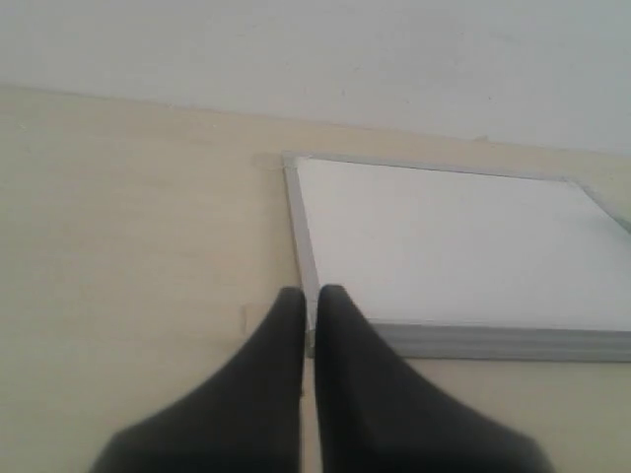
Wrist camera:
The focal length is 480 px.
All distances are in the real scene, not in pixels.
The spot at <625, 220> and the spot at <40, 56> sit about 753 millimetres from each other.
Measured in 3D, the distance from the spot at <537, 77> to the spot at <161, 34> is 517 millimetres.
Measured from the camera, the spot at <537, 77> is 695 millimetres away.
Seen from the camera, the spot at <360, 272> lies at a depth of 428 millimetres.
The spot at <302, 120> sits 703 millimetres from the camera.
